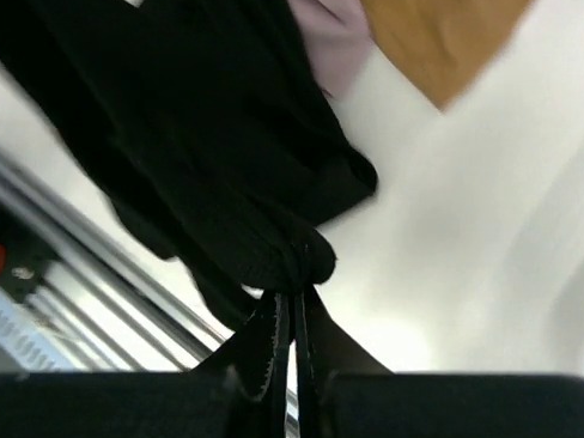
Given 30 centimeters, is the spot at (79, 43) nearer the camera than that?
yep

Tell me the distance between the camera and the spot at (506, 208). In centimetres, please.
36.6 centimeters

depth of the spot at (23, 37)
In centimetres, please.
19.3 centimeters

Work out how far the spot at (393, 14) is from the camera's viewpoint. In centimetres, please.
39.9 centimeters

Do you think the spot at (74, 244) or the spot at (413, 350) is closer to the camera?
the spot at (413, 350)

Say the depth of the spot at (522, 34). In centimetres, please.
37.8 centimeters

Can you estimate how far the spot at (79, 43) is from the spot at (522, 34)? In centimetres, please.
34.0 centimeters

